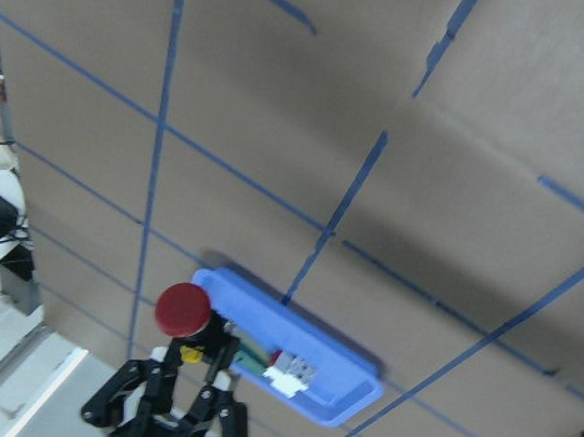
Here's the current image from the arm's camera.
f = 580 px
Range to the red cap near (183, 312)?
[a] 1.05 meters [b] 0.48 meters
[b]
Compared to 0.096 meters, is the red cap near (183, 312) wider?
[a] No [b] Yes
[a]
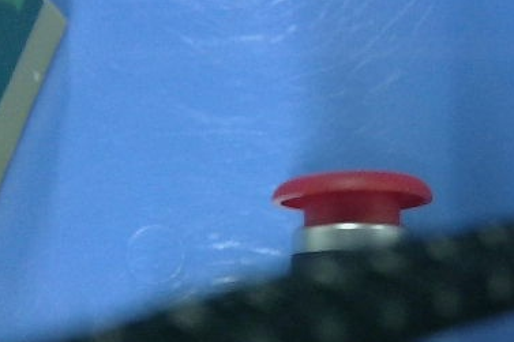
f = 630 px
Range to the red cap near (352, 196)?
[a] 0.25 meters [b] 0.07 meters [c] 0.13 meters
[c]
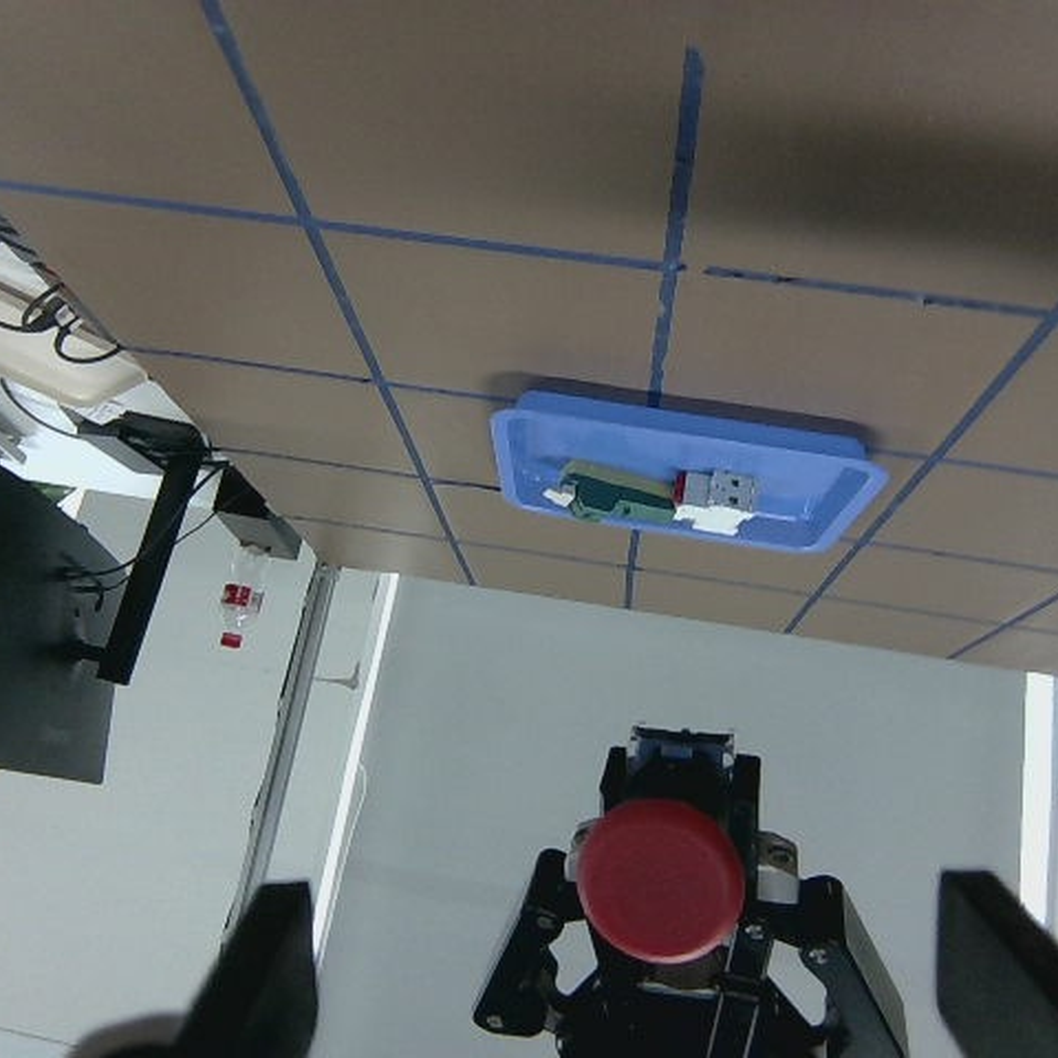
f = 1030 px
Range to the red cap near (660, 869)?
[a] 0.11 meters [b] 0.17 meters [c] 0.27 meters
[c]
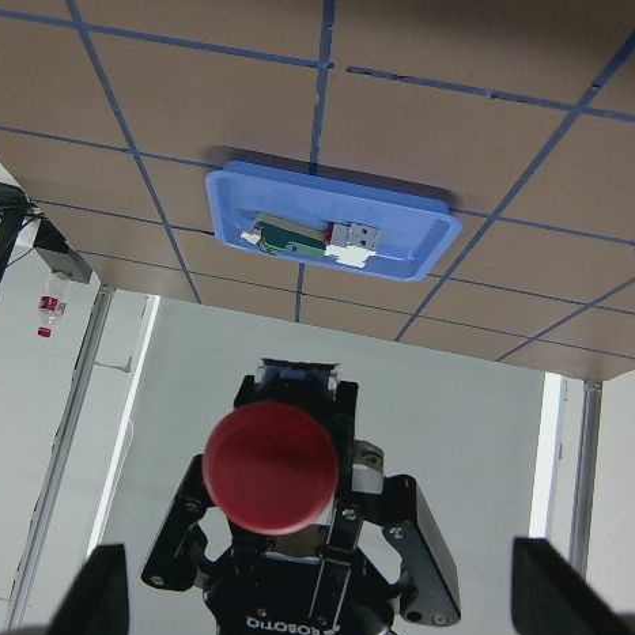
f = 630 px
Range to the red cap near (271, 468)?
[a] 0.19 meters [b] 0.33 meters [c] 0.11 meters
[a]
